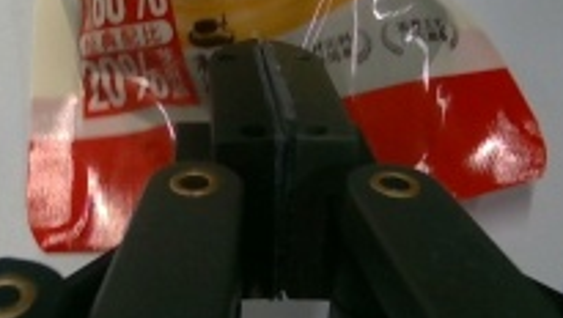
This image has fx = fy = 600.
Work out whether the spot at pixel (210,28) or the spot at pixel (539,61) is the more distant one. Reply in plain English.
Looks like the spot at pixel (539,61).

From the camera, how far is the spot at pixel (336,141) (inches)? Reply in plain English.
I'd say 3.1 in.

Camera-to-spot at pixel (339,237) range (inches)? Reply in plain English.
3.1 in, roughly.

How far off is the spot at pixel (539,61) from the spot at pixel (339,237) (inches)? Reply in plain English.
3.4 in

